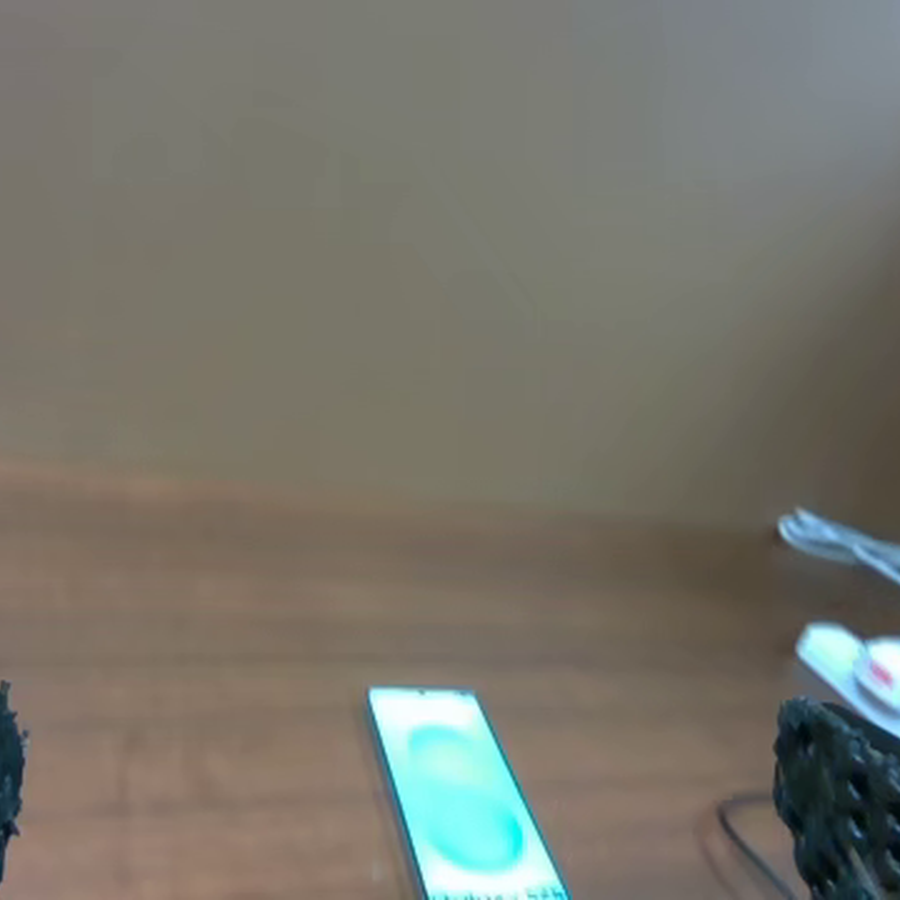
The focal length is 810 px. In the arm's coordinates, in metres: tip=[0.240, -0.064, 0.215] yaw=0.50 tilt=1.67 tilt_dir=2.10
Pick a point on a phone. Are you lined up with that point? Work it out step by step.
Phone: at (481, 858)
Spot straight below the gripper: below the picture
Offset right in the picture ≈ 0.097 m
Offset up in the picture ≈ 0.205 m
Picture right, in the arm's axes = (cos(yaw), sin(yaw)) = (cos(0.50), sin(0.50)) = (0.878, 0.479)
Picture up, in the arm's axes = (-sin(yaw), cos(yaw)) = (-0.479, 0.878)
Move = offset right × picture right + offset up × picture up = 0.097 × (0.878, 0.479) + 0.205 × (-0.479, 0.878) = (-0.013, 0.226) m
Target = tip + move = (0.240, -0.064) + (-0.013, 0.226) = (0.227, 0.162) m
Length of the move = √((-0.013)² + 0.226²) = 0.226 m
Lined up (within 0.02 m)? 0.226 ≥ 0.02, so no
